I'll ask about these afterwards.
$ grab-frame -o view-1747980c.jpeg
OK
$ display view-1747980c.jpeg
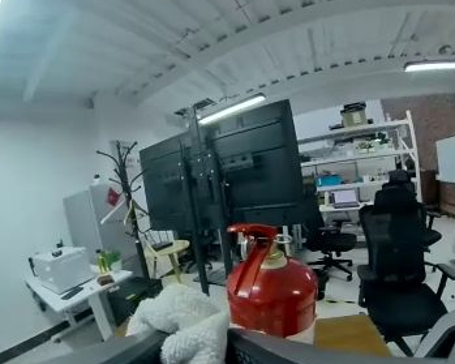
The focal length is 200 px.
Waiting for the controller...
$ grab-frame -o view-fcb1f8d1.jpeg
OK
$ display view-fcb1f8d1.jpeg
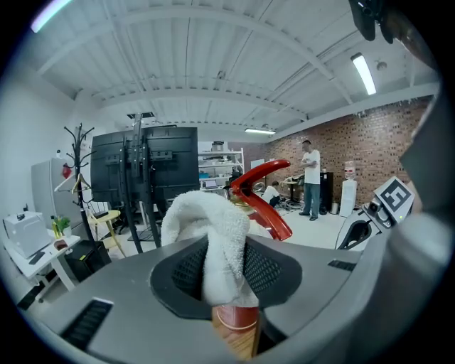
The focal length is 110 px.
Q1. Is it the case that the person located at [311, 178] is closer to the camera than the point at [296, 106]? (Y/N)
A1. Y.

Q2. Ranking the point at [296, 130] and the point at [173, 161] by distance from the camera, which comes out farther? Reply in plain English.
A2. The point at [296, 130] is further.

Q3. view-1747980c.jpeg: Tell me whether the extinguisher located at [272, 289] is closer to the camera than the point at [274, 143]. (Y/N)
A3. Y.

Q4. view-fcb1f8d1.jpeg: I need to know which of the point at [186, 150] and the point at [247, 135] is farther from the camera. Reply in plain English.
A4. The farther one is the point at [247, 135].

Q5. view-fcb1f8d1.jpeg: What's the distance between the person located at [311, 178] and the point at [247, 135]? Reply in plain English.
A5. 309 centimeters or so.

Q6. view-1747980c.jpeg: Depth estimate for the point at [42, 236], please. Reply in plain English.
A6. I'd say 146 centimeters.

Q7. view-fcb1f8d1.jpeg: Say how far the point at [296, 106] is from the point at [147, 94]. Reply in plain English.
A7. roughly 372 centimeters

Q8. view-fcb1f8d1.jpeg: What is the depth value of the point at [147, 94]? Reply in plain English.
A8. Estimated at 153 centimeters.

